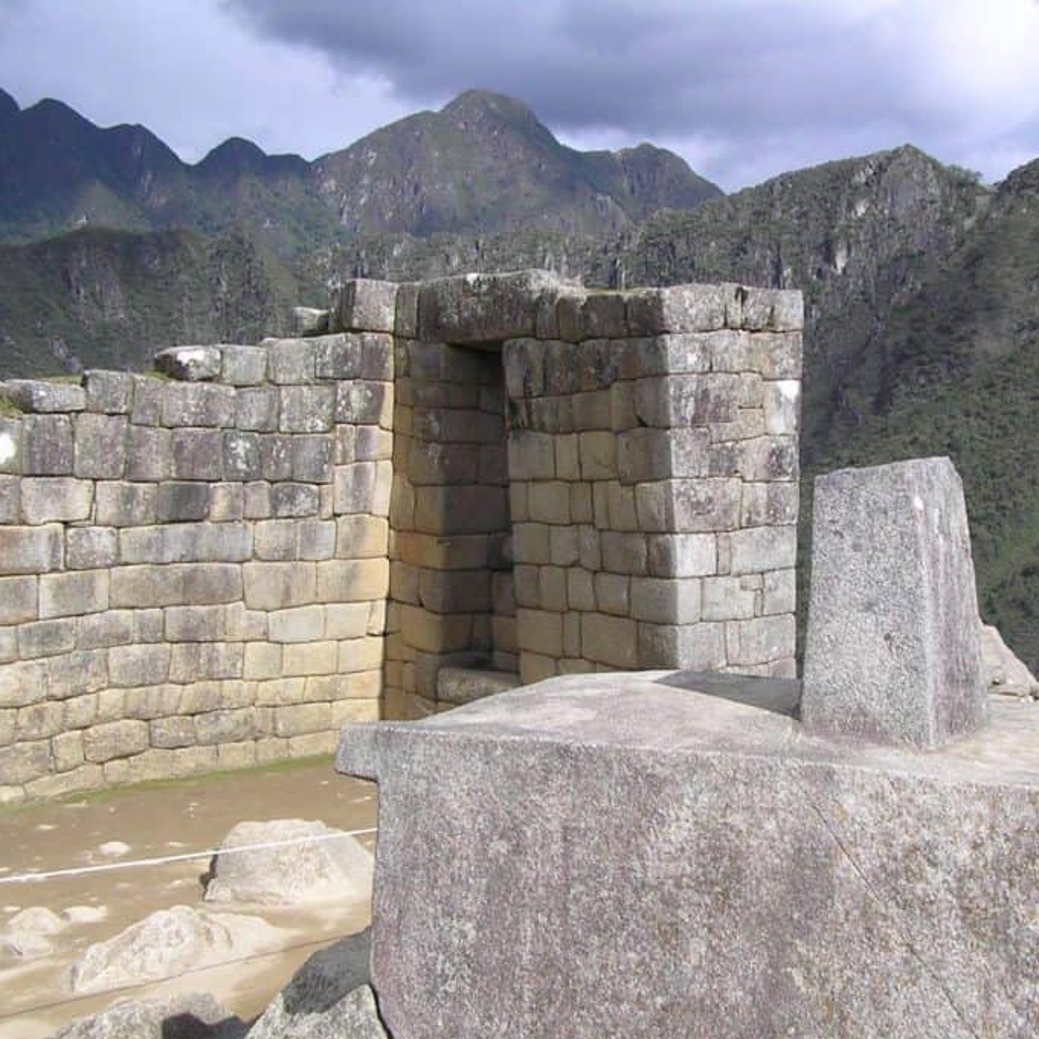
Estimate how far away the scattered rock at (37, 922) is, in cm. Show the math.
Opposite edges: (10, 918), (68, 924)
Physical size ≈ 22.9 cm
Size in pixels = √((68 − 10)² + (924 − 918)²) = 58 px
Focal length ≈ 1470 px
Depth = focal length × physical size / size in pixels = 1470 × 22.9 / 58 = 580.4 cm
